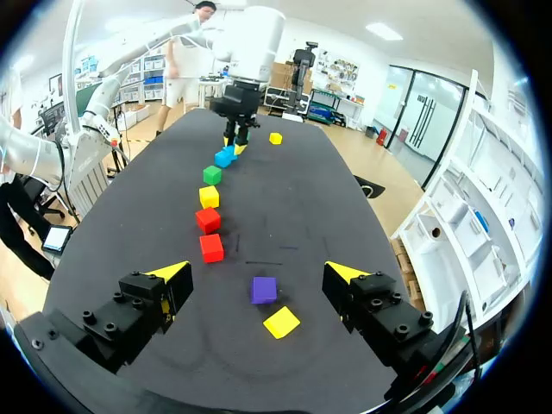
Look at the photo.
**camera to the purple cube at (265, 289) distance pls**
~21.3 cm

**For my depth test, please say which of the surface at (127, 136) and the surface at (123, 289) is the farther object.**
the surface at (127, 136)

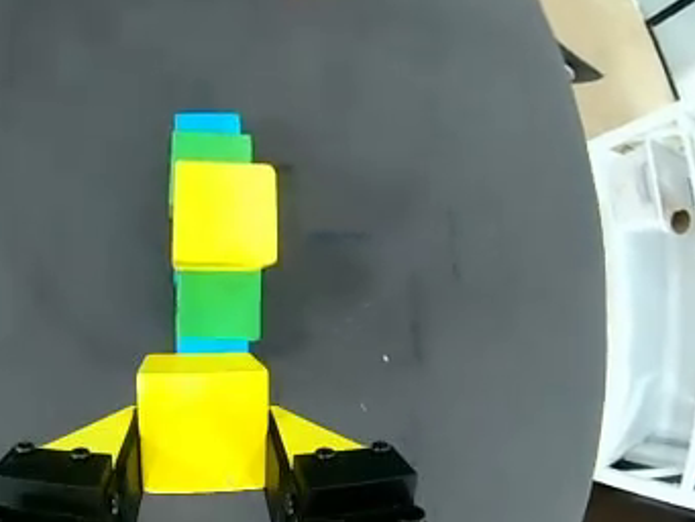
**camera to the held yellow cube at (202, 421) distance pls**
~9.9 cm

**For my depth test, please say which of the surface at (496, 264) and the surface at (361, 494) is the farther object.**
the surface at (496, 264)

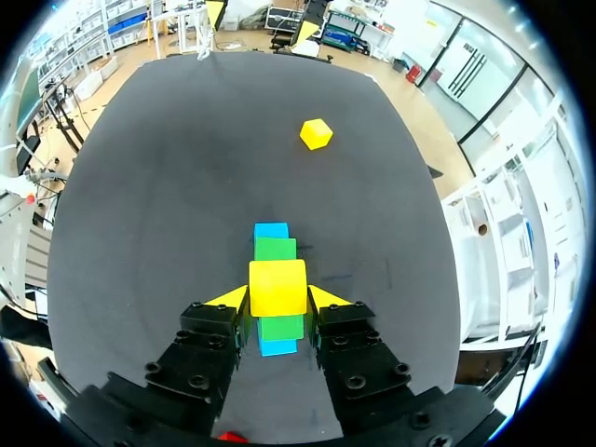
**camera to the yellow cube at (277, 284) distance pls**
~10.9 cm

**For my depth test, please say which of the surface at (274, 113) and the surface at (220, 176) is the farther object.**
the surface at (274, 113)

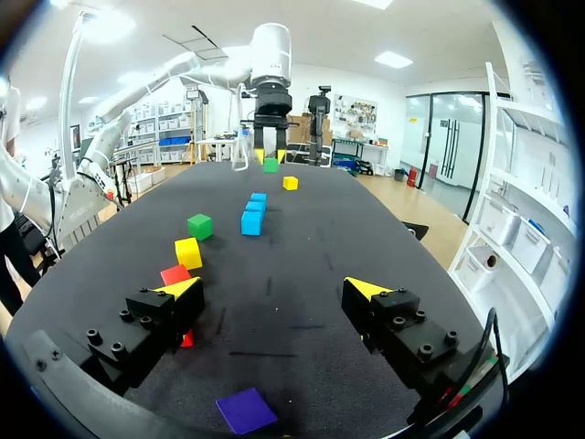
**camera to the surface at (378, 155) distance pls**
~445.6 cm

**For my depth test, please say which of the surface at (154, 110) and the surface at (151, 311) is the farther object.**
the surface at (154, 110)

